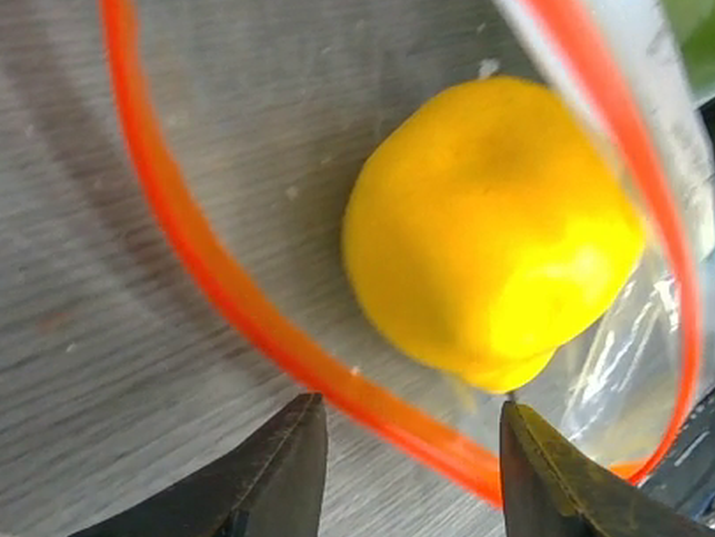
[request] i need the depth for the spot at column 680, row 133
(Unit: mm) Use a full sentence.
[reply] Relative to the camera, the spot at column 680, row 133 sits at a depth of 136 millimeters.
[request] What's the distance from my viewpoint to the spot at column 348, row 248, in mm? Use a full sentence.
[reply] The camera sees the spot at column 348, row 248 at a depth of 171 millimeters.
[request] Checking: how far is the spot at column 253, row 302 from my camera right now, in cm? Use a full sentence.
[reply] In camera coordinates, the spot at column 253, row 302 has a depth of 18 centimeters.
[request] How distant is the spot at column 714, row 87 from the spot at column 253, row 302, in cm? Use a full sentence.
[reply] From the spot at column 253, row 302 to the spot at column 714, row 87 it is 15 centimeters.
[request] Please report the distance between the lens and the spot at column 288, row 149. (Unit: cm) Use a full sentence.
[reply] The camera sees the spot at column 288, row 149 at a depth of 18 centimeters.
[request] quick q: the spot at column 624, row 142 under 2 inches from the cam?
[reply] no
